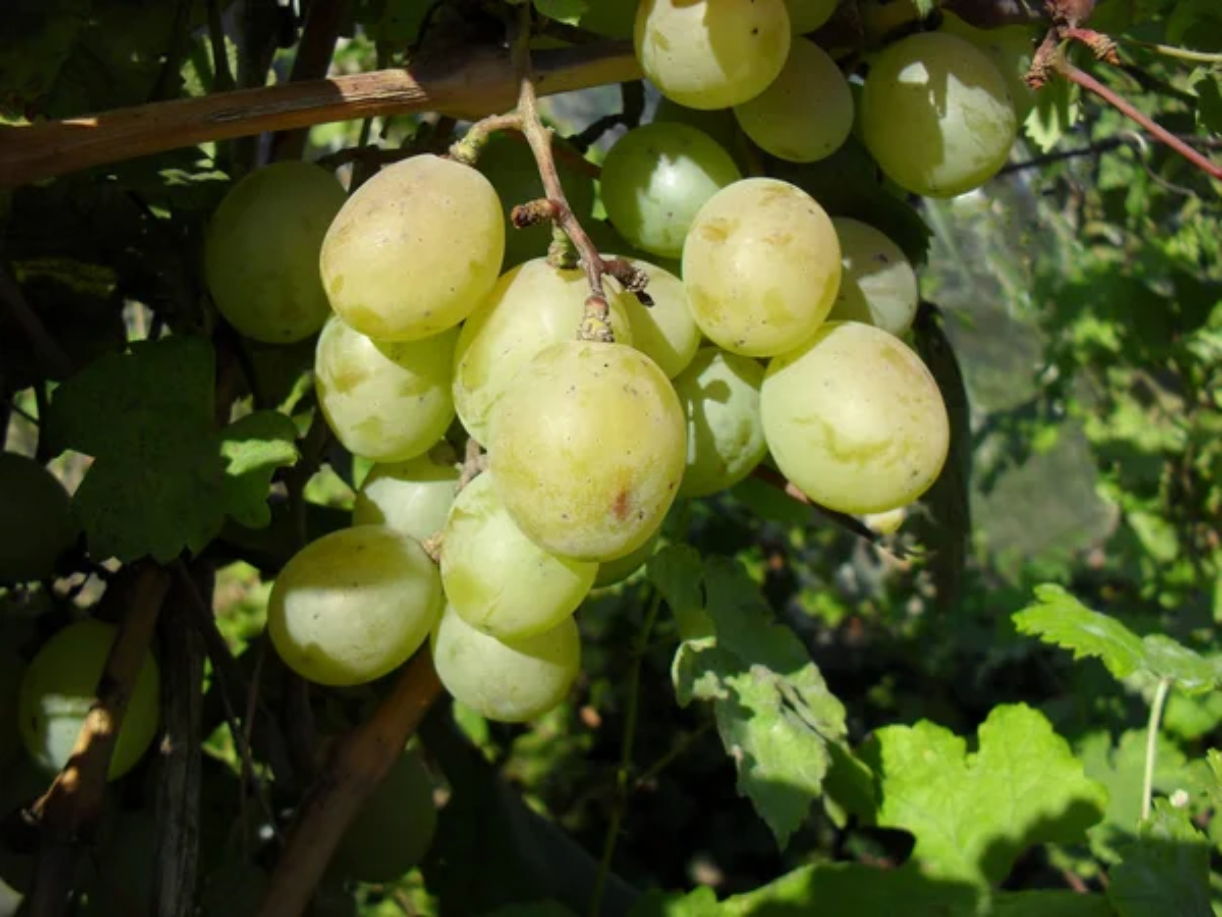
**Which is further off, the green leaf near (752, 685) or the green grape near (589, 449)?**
That would be the green leaf.

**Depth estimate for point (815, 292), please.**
It's 20.6 centimetres away.

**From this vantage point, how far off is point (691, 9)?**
It's about 20.4 centimetres away.

